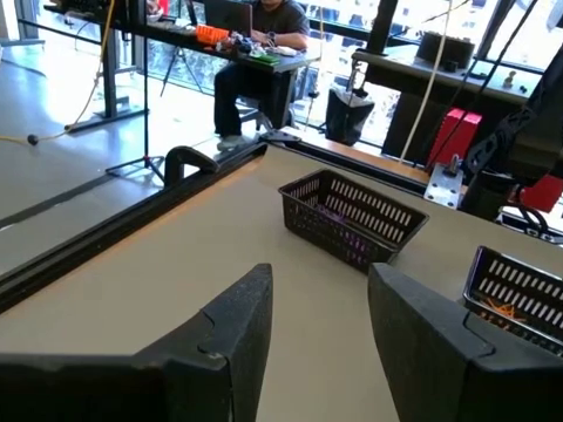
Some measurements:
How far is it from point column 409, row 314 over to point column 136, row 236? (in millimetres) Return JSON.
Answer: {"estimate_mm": 377}
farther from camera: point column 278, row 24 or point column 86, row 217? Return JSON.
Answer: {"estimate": "point column 278, row 24"}
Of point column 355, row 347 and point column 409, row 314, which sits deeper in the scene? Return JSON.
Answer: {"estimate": "point column 355, row 347"}
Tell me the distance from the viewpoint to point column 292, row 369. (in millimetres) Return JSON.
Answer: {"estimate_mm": 306}
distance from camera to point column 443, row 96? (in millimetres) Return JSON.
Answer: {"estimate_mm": 899}
